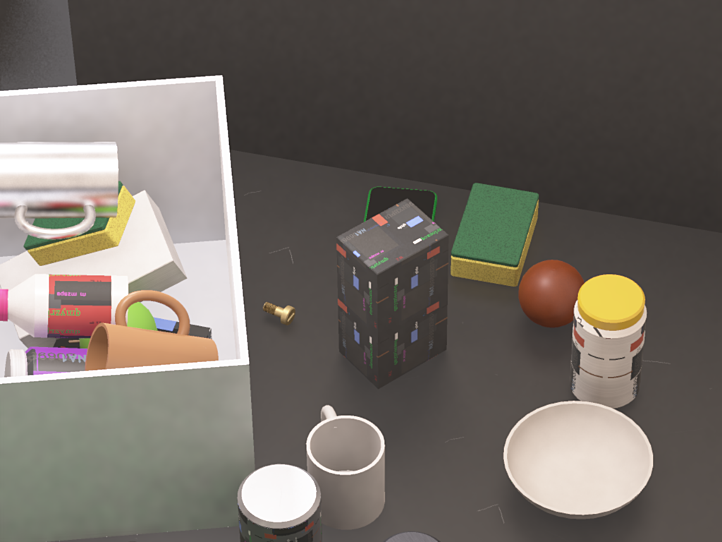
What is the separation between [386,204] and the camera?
2880 mm

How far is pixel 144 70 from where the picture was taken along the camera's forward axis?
324.7cm

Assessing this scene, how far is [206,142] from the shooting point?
2.755m

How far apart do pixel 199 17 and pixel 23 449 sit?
32.24 inches

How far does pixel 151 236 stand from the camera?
2.715 m

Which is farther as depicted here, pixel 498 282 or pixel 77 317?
pixel 498 282

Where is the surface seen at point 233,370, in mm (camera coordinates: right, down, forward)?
(-112, 87, 2442)

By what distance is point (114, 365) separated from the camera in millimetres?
2489

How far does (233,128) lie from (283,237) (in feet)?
1.456

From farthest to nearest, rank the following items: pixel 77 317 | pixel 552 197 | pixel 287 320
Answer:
pixel 552 197 → pixel 287 320 → pixel 77 317

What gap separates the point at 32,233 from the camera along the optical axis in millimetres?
2609

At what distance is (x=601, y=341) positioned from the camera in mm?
2617

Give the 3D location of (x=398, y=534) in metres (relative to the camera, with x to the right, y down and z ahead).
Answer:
(0.032, 0.229, 2.429)

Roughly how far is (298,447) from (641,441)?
12.81 inches

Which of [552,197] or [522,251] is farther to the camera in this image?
[552,197]

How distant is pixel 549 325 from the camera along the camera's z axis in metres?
2.742

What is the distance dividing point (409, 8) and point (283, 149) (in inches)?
11.38
